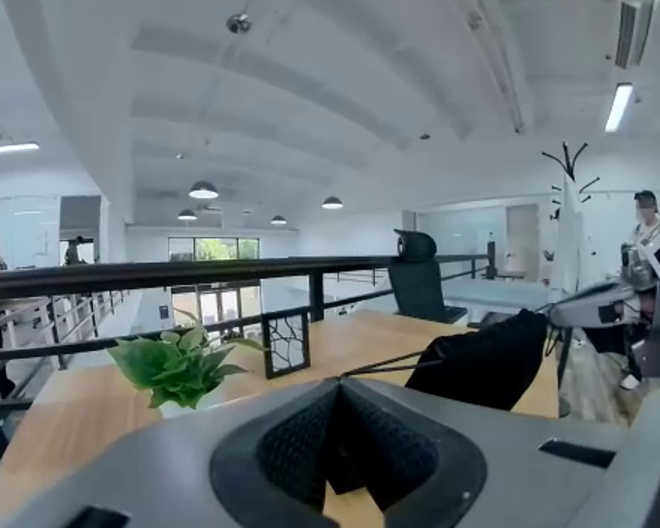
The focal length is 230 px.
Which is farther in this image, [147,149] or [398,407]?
[147,149]

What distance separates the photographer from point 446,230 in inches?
191.21

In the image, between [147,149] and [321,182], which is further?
[321,182]

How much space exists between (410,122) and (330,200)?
2.51 meters

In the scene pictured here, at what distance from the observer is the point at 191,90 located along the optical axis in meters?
2.59

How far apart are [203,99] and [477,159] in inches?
202.27

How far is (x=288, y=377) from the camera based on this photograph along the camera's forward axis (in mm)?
473

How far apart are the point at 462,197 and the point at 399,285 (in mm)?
4395

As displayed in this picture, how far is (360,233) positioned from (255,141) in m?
3.22

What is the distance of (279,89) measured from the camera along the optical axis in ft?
9.72

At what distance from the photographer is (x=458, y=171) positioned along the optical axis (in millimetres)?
4252

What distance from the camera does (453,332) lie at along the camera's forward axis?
2.334ft

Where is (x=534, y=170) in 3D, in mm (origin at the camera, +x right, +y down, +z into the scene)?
(3891, -1827, 3254)

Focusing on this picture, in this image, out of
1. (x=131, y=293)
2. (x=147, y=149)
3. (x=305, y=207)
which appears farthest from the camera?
(x=305, y=207)

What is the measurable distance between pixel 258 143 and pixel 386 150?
9.606ft

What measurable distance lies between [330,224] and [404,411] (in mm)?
6025

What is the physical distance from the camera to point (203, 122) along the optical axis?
3.29m

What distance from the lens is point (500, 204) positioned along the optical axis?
400.4cm

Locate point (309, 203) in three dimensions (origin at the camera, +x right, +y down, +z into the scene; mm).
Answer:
(-547, -1641, 5985)

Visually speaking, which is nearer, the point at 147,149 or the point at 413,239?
the point at 413,239

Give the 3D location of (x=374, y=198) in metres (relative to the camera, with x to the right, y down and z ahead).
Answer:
(1.116, -1.663, 5.573)

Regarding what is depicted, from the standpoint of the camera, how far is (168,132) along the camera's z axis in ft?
10.68

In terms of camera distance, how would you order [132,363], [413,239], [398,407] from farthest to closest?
[413,239]
[132,363]
[398,407]
